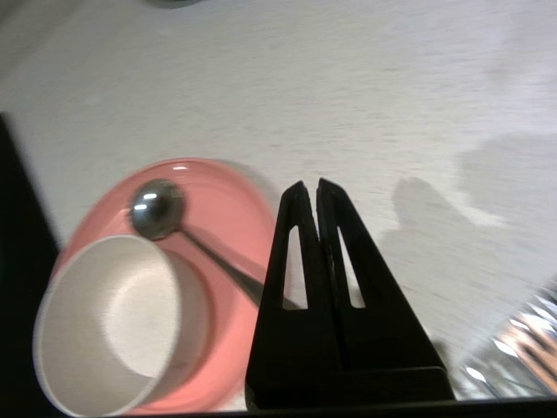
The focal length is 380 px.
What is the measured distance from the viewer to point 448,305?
0.222 metres

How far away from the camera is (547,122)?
0.234 metres

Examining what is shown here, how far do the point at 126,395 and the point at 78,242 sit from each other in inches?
5.44

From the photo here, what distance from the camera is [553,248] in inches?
8.37

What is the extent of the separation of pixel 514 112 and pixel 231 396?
258 mm

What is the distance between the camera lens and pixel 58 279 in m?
0.276

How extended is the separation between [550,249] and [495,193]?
0.044m

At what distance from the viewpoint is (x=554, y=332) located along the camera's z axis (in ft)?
0.656

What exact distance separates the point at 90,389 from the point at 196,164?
17.4 cm

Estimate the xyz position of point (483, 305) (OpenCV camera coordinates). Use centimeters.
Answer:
(11.8, 5.5, 21.6)

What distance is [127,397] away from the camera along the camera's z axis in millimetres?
250

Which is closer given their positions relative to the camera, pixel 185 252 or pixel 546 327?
pixel 546 327

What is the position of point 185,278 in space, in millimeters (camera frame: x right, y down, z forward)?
(-64, 47, 260)

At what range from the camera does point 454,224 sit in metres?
0.234

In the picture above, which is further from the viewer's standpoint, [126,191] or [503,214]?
[126,191]

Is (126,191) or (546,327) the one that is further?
(126,191)

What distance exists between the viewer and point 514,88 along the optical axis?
247mm

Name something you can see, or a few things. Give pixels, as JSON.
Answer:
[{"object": "pink plate", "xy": [227, 233]}]
